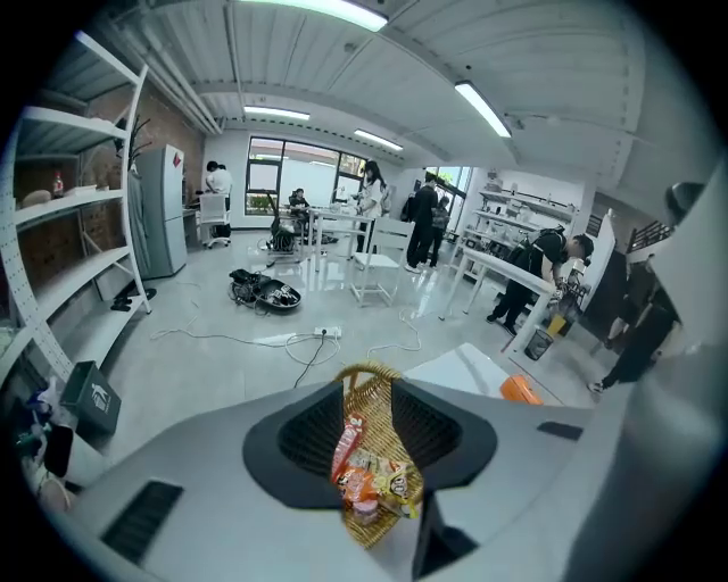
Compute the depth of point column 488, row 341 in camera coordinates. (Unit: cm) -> 154.4 centimeters
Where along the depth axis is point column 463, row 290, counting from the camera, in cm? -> 278.6 centimeters
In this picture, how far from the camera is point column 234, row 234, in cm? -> 350.3 centimeters
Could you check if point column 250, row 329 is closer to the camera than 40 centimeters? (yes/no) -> No
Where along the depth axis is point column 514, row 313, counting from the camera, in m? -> 1.725 meters
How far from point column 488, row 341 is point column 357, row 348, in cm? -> 137.2 centimeters
